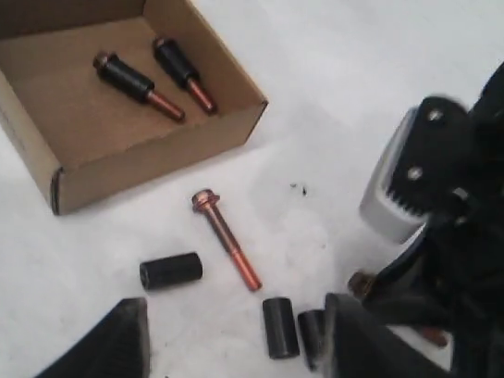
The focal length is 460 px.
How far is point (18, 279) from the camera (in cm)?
24.1
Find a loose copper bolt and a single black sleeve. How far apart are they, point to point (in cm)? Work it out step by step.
Loose copper bolt: pixel (226, 239), depth ≈ 28.5 cm
Single black sleeve: pixel (171, 271), depth ≈ 25.6 cm
Difference in the image plane ≈ 3.4 cm
Depth difference = 28.5 - 25.6 = 2.9 cm
Distance = √(difference in the image plane² + depth difference²) = √(3.4² + 2.9²) = 4.5 cm
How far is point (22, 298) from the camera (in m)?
0.237
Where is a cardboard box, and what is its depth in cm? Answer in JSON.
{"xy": [156, 154], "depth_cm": 26.7}
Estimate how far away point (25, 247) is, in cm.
25.0
